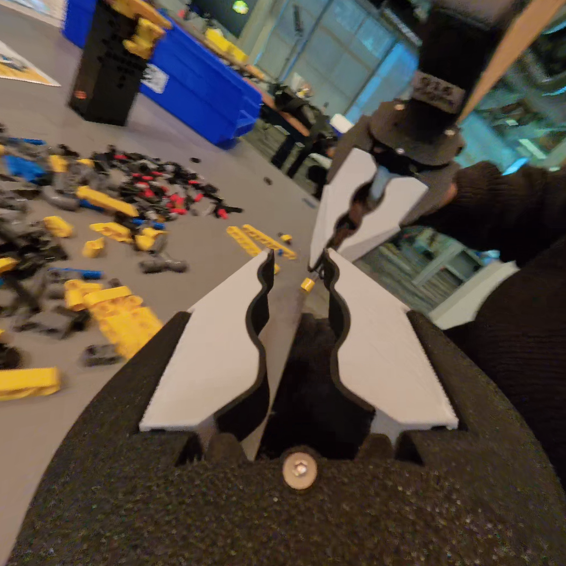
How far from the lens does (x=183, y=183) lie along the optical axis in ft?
1.139

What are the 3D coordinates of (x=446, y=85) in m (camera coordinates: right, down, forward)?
(0.114, -0.137, 0.197)

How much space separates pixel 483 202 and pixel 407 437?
33.5cm

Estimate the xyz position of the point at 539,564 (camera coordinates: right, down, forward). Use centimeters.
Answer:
(3.7, 4.0, 4.0)

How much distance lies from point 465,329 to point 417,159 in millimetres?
164

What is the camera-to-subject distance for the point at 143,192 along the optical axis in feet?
0.920

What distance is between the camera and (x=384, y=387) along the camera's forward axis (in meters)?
0.070

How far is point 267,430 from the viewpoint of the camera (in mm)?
184

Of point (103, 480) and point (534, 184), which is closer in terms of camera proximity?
point (103, 480)

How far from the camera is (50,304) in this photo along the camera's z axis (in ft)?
0.520

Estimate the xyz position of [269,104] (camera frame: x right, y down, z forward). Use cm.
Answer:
(-6.4, -97.2, 161.5)

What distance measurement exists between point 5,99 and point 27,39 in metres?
0.201

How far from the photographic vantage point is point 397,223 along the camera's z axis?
0.205m

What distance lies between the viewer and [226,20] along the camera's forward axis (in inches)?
197.75

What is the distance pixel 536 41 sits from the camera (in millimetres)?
2768

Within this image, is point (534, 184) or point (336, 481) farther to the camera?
point (534, 184)

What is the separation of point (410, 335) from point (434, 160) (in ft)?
0.607

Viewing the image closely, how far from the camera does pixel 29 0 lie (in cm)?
50.2

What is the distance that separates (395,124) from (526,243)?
0.227m

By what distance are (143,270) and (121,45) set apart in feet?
0.796
